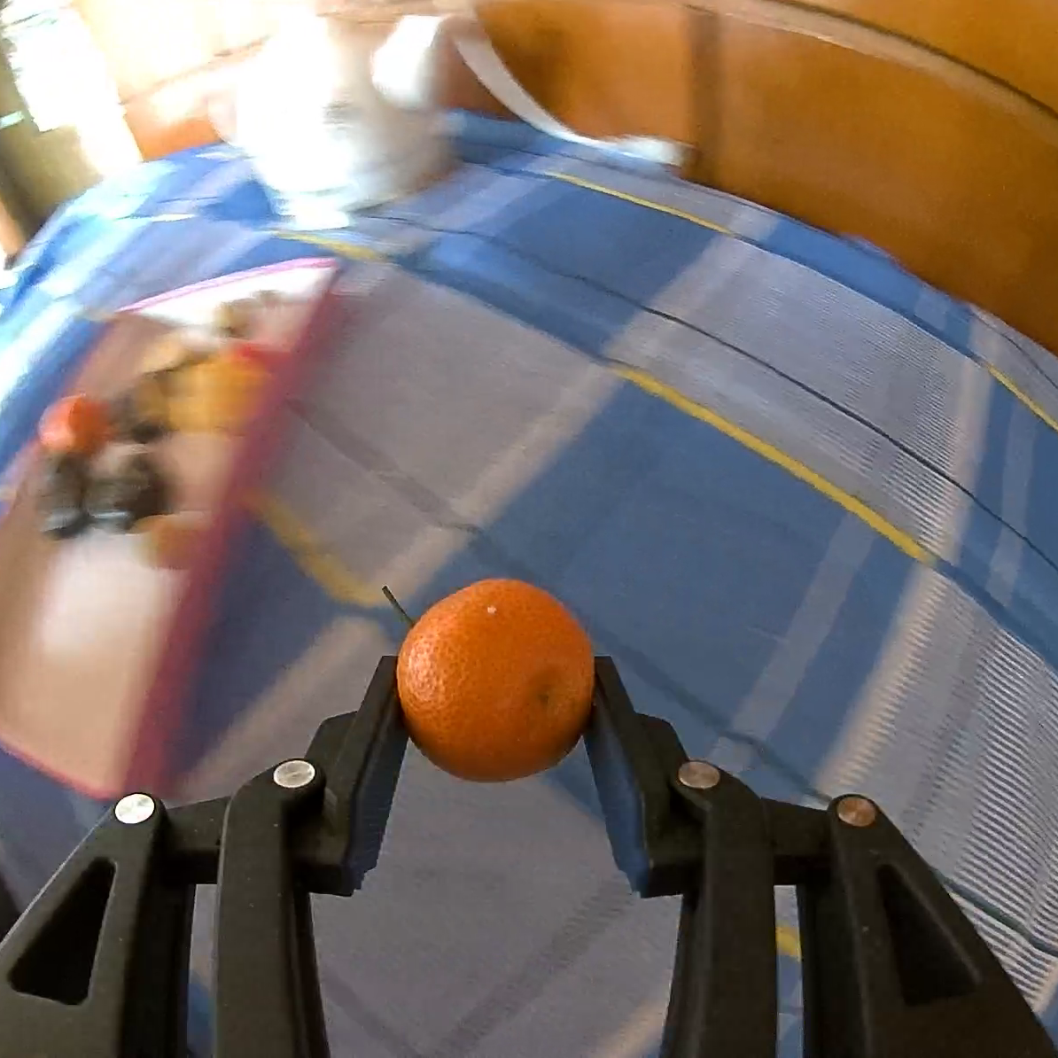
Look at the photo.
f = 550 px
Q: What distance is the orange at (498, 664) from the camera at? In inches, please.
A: 3.8
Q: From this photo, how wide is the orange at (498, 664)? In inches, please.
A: 1.5
